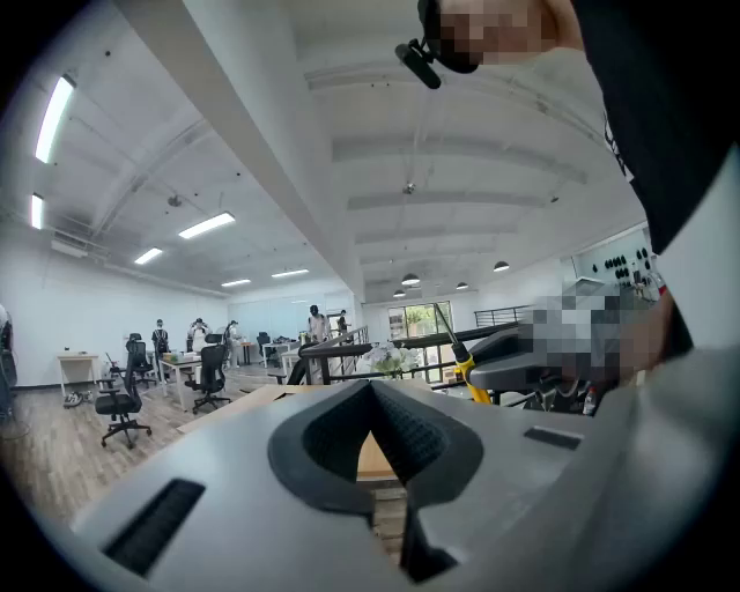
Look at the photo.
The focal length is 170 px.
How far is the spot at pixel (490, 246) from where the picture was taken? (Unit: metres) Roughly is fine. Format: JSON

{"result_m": 5.9}

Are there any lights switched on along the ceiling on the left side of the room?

Yes, there are.

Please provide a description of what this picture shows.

A wide-angle view from a gripper shows a bright, white-walled workspace with desks, black office chairs and several people in the background, while a person in dark clothing stands close by on the right.

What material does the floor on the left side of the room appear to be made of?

The floor appears to be made of wood or a wood-effect laminate.

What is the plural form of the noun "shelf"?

Shelves

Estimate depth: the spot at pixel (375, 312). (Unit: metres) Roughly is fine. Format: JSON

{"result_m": 6.5}

